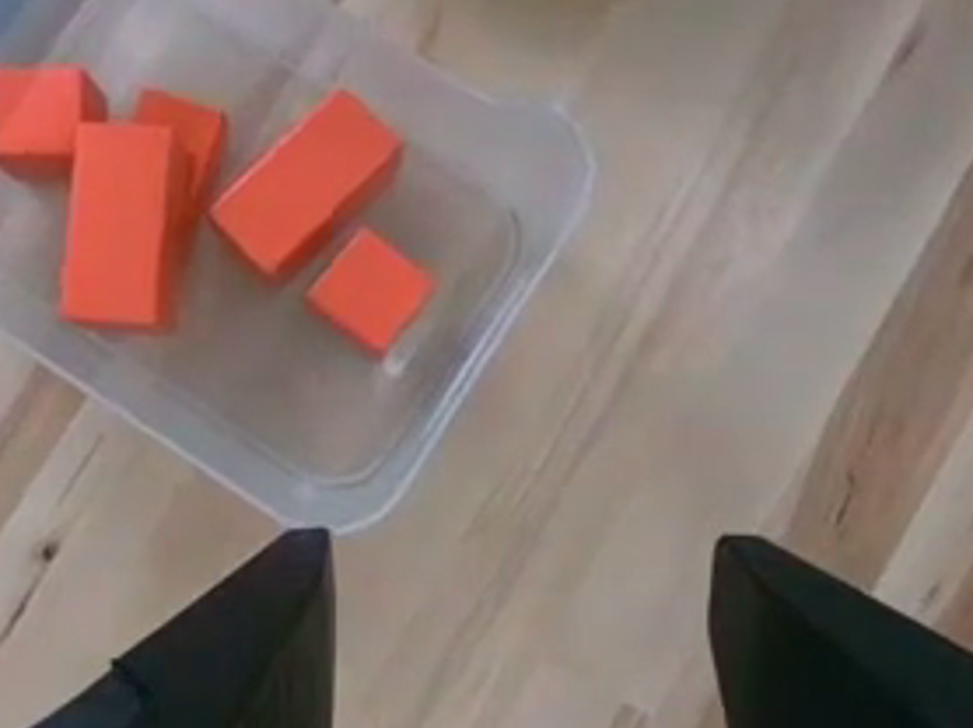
Hey, how wide's the small red-orange cube at [369, 292] (cm)? Just the number. Answer: 3.2
How far back from the lens is the small red-orange cube at [369, 292] (cm)? Just the number. Answer: 36.2
